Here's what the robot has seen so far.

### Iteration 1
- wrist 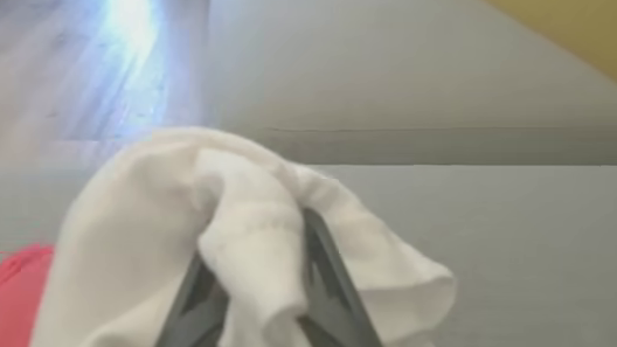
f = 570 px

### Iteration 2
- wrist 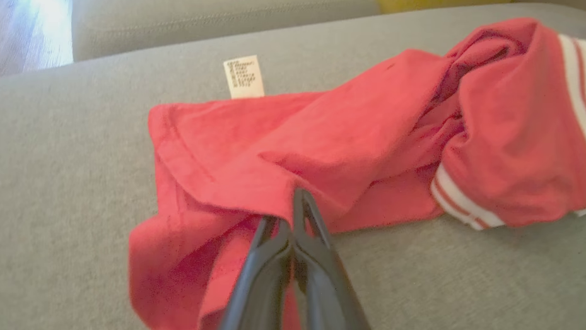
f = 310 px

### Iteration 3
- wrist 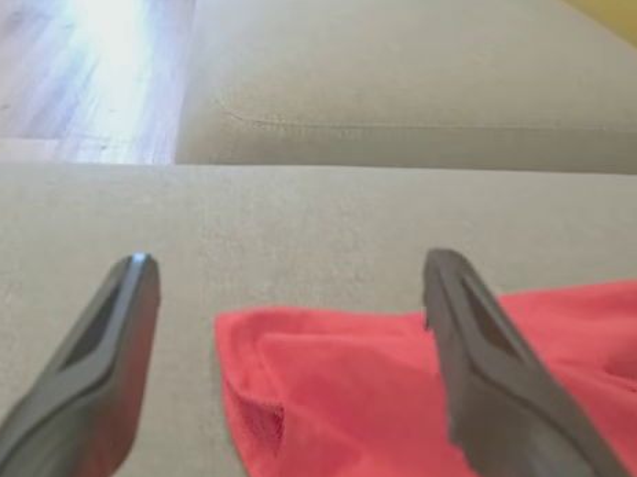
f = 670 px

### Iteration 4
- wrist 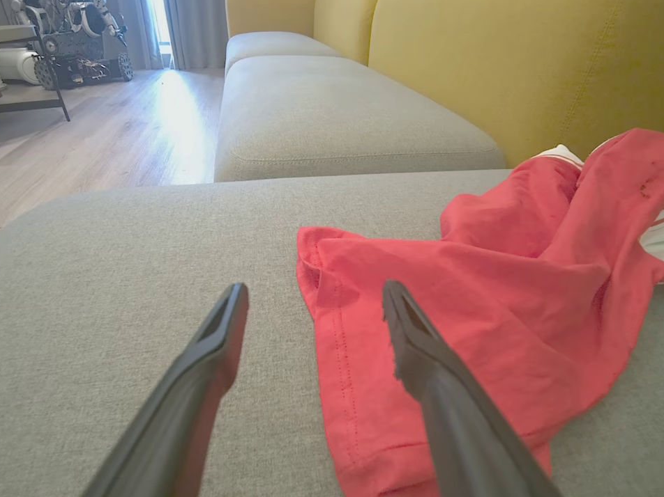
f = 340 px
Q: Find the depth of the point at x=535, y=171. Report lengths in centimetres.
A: 35.4 cm
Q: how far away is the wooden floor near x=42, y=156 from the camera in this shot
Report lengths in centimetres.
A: 139.0 cm
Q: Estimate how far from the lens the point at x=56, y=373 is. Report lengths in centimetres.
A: 18.6 cm
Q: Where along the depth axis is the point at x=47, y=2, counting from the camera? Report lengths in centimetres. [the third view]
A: 204.3 cm
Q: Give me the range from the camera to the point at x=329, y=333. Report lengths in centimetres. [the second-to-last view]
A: 27.4 cm
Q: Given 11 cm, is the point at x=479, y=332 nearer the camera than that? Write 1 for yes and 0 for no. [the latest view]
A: 0
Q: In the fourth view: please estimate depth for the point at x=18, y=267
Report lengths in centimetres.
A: 26.7 cm
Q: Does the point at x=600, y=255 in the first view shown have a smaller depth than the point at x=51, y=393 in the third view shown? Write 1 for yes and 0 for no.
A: 0
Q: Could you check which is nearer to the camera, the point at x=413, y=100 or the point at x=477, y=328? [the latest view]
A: The point at x=477, y=328
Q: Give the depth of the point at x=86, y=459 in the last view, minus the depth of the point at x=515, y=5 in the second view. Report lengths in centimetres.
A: -35.3 cm
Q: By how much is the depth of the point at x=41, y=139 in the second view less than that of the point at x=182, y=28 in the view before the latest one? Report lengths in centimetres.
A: 174.3 cm
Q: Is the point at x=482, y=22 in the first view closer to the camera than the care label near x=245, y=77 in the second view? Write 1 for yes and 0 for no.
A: 0
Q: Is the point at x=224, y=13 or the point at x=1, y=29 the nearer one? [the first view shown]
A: The point at x=224, y=13
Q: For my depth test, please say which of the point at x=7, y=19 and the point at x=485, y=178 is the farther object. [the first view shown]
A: The point at x=7, y=19
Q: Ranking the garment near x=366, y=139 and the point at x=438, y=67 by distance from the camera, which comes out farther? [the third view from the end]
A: The point at x=438, y=67
